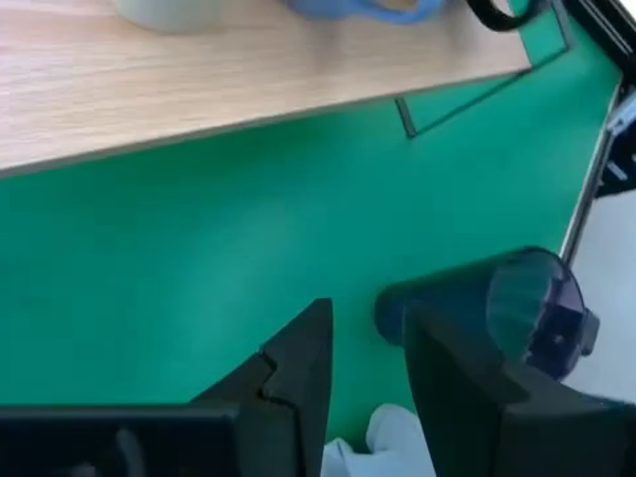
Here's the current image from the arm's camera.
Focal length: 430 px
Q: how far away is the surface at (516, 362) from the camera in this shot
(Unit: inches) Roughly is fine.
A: The camera is 3 inches from the surface at (516, 362).
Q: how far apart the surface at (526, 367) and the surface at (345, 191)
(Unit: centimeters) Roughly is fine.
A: It comes to 35 centimeters.
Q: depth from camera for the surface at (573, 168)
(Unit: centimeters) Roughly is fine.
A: Around 55 centimeters.
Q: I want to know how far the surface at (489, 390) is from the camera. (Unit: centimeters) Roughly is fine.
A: Roughly 6 centimeters.
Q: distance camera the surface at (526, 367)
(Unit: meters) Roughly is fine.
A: Somewhere near 0.07 meters.
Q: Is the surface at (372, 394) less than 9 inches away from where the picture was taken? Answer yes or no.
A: no
